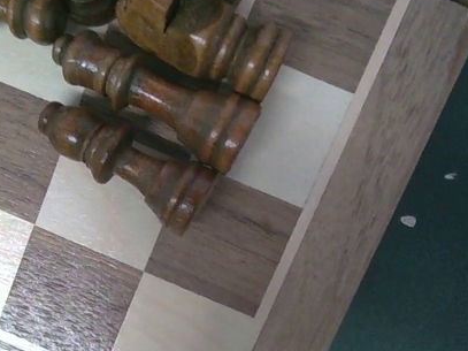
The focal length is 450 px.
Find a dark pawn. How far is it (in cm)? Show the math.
Position in the image: (177, 188)
Edges: (47, 106), (201, 206)
Size in pixels = sqrt((201 - 47)^2 + (206 - 106)^2) = 184 px
Physical size ≈ 4.2 cm
Distance = focal length * physical size / size in pixels = 450 * 4.2 / 184 = 10.3 cm
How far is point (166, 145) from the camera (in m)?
0.111
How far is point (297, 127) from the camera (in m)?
0.109
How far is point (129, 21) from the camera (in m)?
0.099
